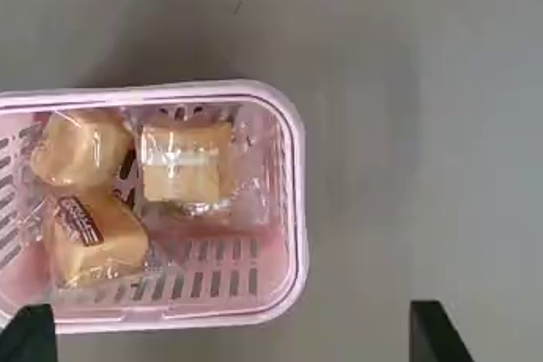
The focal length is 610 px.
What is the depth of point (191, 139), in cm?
55.2
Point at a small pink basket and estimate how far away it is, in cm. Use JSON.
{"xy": [240, 277], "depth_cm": 56.4}
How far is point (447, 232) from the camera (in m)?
0.644
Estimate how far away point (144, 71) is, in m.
0.616
